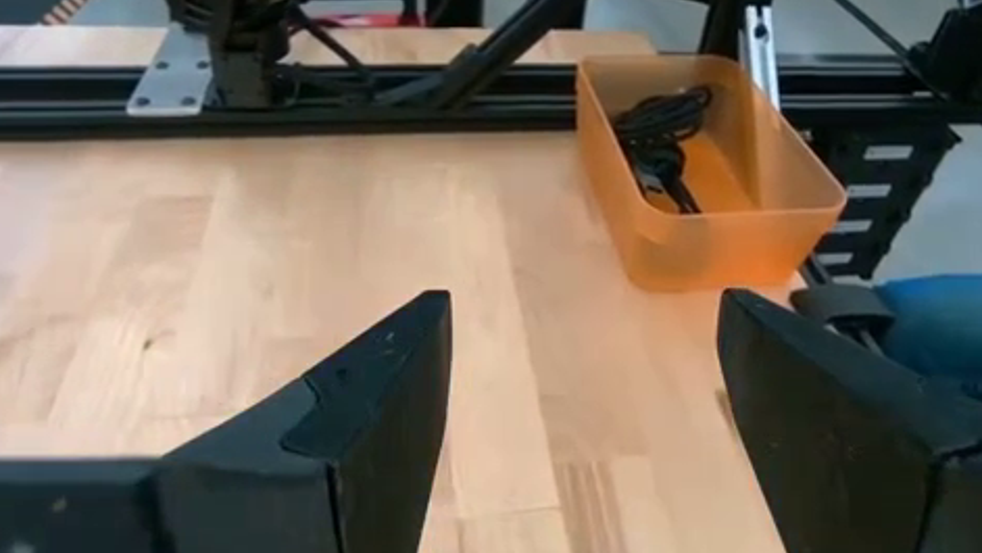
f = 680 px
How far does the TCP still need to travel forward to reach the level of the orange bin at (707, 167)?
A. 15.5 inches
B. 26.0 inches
A.
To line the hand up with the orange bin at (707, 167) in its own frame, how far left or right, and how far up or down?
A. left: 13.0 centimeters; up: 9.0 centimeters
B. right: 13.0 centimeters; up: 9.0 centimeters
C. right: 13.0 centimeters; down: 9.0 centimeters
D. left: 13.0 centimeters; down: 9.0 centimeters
C.
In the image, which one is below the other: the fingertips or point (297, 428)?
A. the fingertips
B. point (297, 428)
B.
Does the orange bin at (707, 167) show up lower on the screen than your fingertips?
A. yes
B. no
B.
